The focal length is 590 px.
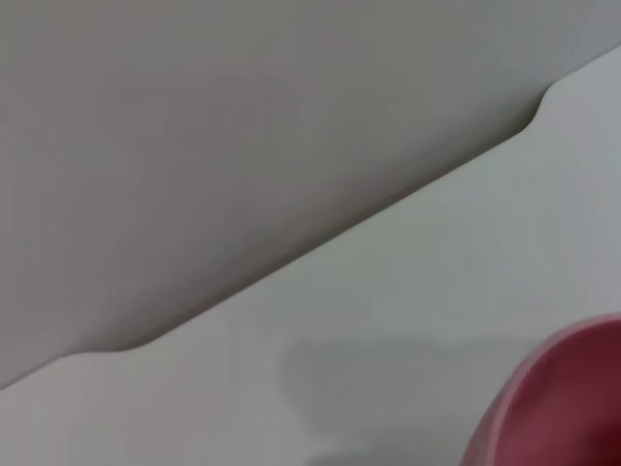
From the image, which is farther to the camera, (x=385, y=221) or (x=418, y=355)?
(x=385, y=221)

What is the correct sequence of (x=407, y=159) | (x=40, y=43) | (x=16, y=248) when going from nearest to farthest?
(x=40, y=43) → (x=16, y=248) → (x=407, y=159)

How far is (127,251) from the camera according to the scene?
1.139 feet

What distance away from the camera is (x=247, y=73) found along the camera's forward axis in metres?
0.302

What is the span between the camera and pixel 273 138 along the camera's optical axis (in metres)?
0.343

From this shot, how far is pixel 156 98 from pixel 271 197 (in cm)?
11.3

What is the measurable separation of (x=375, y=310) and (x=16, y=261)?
0.204 m

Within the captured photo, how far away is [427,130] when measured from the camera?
1.361 feet

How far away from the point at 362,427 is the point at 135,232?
168mm

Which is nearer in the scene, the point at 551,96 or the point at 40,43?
the point at 40,43

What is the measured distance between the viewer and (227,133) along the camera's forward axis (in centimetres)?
32.3

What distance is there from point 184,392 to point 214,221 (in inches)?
4.12

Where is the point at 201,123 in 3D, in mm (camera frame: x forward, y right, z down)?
(309, -54, -58)

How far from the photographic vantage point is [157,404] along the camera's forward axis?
35.4 cm

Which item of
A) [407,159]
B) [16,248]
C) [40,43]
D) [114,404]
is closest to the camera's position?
[40,43]

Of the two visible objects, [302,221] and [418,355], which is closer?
[418,355]

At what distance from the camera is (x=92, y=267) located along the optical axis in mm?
342

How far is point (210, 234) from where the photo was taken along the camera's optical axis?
0.373 meters

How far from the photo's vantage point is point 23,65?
24.3 cm

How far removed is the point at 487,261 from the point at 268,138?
15.8 centimetres

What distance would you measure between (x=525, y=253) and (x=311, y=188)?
0.142 meters

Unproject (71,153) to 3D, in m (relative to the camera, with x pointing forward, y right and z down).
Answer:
(0.283, -0.110, -0.039)

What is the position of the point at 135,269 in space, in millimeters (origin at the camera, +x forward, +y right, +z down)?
(361, -103, 21)
